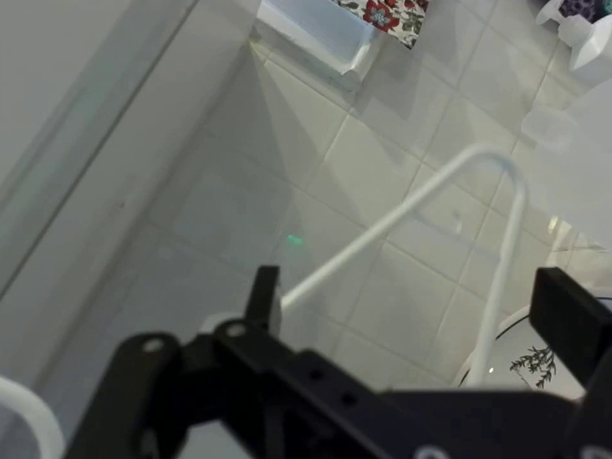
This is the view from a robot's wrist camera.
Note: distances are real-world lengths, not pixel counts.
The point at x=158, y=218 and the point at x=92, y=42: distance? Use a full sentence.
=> Measured in 3D, the distance from the point at x=158, y=218 to the point at x=92, y=42 is 32.1 centimeters.
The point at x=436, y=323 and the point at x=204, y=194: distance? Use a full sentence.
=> Measured in 3D, the distance from the point at x=436, y=323 to the point at x=204, y=194 is 32.1 centimeters.
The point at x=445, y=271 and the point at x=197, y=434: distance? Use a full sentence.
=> Measured in 3D, the distance from the point at x=445, y=271 to the point at x=197, y=434 is 34.6 centimeters.
